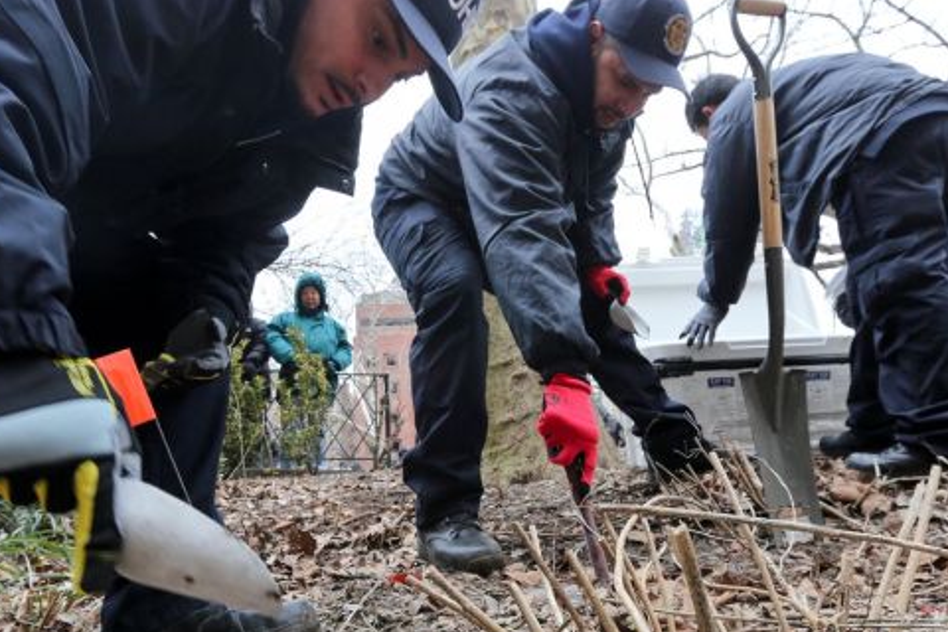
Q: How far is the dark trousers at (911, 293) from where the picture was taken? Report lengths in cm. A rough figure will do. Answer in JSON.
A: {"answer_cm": 222}
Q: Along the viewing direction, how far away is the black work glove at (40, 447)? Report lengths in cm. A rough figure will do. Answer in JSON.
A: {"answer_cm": 79}
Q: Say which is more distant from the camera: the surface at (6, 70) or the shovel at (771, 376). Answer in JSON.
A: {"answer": "shovel at (771, 376)"}
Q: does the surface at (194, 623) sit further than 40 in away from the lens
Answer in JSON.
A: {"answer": true}
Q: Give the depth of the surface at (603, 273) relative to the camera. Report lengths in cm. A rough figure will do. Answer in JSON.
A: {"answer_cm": 236}
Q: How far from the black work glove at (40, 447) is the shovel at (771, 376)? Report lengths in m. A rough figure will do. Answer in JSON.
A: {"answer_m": 1.57}
